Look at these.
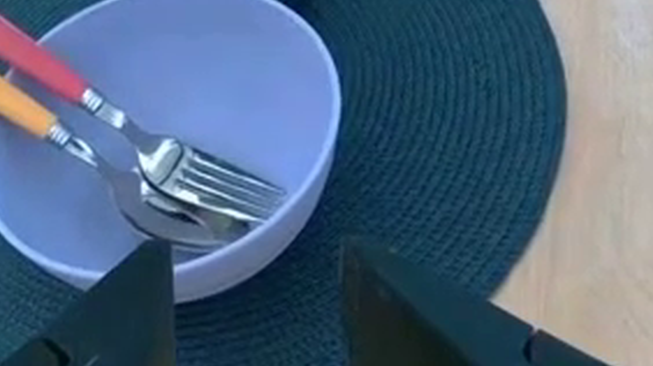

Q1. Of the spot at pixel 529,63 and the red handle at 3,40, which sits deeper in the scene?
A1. spot at pixel 529,63

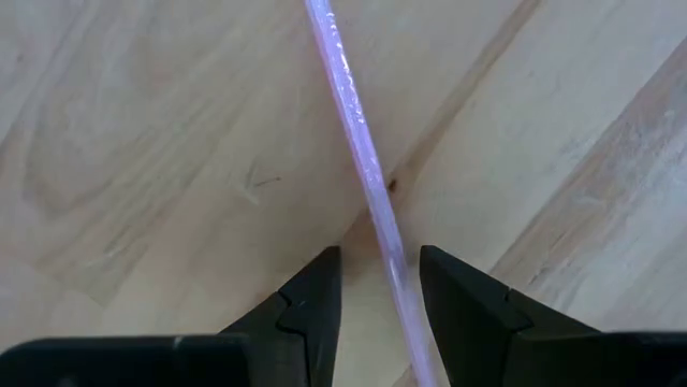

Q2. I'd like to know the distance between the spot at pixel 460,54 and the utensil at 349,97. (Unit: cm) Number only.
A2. 3.0

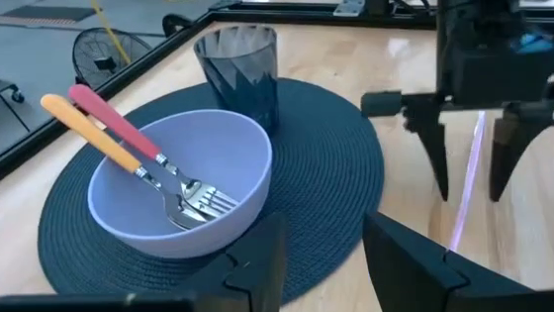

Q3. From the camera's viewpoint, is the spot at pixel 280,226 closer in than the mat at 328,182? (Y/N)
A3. Y

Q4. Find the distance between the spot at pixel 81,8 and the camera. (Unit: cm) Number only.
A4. 391.6

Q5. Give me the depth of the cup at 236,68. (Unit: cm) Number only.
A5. 32.6

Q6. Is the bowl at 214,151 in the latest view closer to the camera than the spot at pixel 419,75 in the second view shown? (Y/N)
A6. N

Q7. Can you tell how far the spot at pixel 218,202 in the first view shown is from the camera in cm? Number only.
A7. 30.9

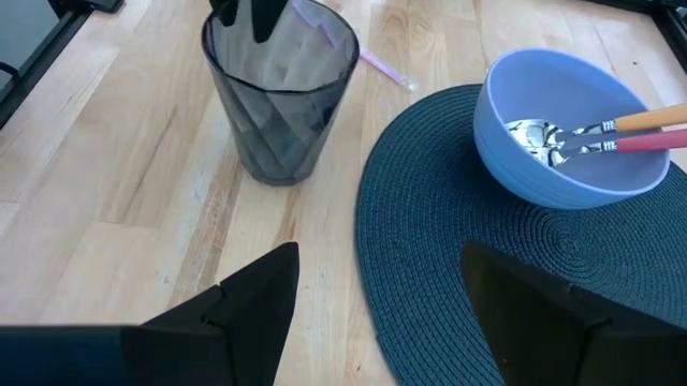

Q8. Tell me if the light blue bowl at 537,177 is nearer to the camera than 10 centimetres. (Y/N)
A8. N

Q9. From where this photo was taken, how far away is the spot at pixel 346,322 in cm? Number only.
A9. 23.7

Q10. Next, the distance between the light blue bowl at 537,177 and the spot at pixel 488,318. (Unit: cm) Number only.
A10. 19.0

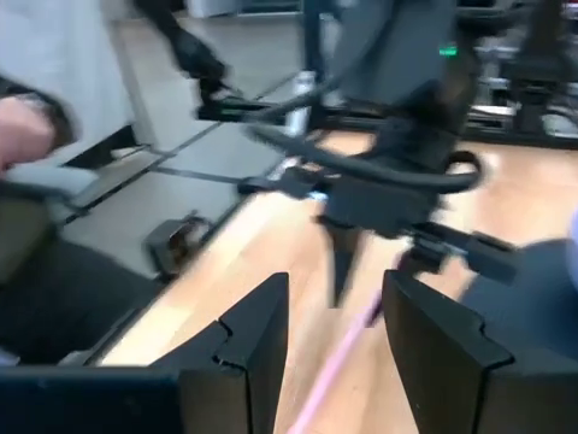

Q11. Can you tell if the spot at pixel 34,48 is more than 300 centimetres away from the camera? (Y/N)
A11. N

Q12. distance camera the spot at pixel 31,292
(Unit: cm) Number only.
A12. 69.0

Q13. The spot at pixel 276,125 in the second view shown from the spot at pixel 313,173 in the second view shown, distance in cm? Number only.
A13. 1.5

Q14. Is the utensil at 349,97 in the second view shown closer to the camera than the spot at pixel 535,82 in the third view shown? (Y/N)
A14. Y

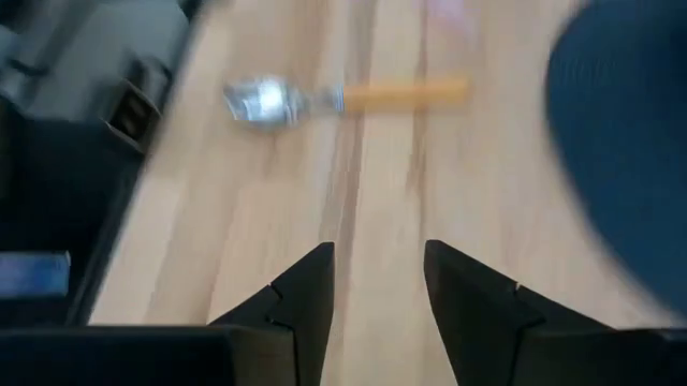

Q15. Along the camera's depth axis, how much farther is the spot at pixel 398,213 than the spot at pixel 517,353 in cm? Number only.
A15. 17.8

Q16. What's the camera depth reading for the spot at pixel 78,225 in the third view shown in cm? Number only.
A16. 31.8

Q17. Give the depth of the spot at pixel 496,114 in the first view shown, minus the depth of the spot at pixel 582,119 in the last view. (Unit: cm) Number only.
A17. 12.4

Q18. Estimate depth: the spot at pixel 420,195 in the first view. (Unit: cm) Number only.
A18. 33.7

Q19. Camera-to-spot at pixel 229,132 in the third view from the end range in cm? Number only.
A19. 29.8

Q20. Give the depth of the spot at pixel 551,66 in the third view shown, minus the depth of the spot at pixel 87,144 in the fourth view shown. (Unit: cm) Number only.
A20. -9.4

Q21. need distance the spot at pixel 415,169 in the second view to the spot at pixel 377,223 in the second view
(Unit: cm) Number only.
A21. 1.8

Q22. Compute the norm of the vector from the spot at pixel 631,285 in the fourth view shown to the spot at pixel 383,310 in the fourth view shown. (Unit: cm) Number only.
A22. 21.7

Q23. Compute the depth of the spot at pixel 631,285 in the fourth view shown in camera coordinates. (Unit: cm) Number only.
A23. 28.7

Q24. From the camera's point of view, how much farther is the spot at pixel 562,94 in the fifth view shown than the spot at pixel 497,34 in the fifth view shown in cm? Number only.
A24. 34.1

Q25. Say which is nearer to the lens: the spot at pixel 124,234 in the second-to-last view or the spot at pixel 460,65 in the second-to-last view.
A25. spot at pixel 460,65 in the second-to-last view

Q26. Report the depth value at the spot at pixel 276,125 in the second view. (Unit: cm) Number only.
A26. 8.7

